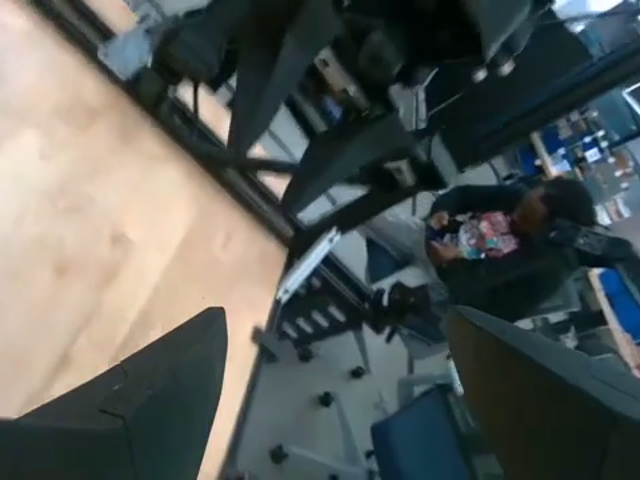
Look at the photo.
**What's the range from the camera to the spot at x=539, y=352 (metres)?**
0.078 metres.

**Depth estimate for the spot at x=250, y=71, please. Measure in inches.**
8.4 inches.

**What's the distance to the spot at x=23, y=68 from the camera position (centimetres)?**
52.5 centimetres.

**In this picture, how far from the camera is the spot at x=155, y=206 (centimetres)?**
60.7 centimetres.

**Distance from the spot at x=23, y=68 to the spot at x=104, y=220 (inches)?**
8.7 inches.

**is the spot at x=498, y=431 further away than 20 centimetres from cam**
No.

